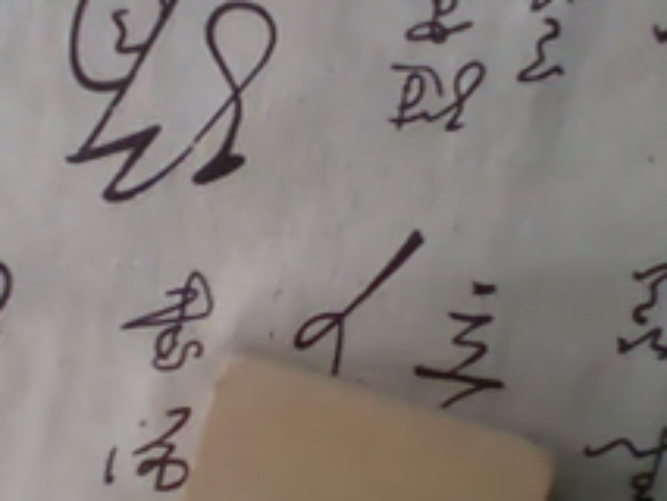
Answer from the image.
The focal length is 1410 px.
From the camera, how far is the point at (411, 452)? 24.6 cm.
From the camera, how far is the point at (380, 142)? 30.6 cm.
From the camera, how far is the point at (214, 104)? 30.6 cm.
